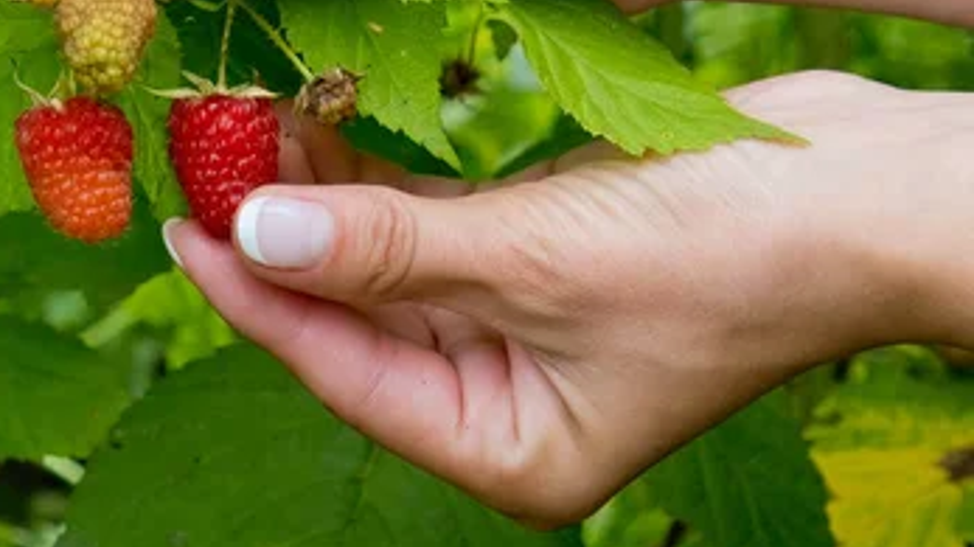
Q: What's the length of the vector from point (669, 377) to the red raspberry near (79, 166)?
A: 125 mm.
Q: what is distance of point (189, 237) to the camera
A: 502 mm.
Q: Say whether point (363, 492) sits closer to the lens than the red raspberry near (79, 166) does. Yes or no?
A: No.
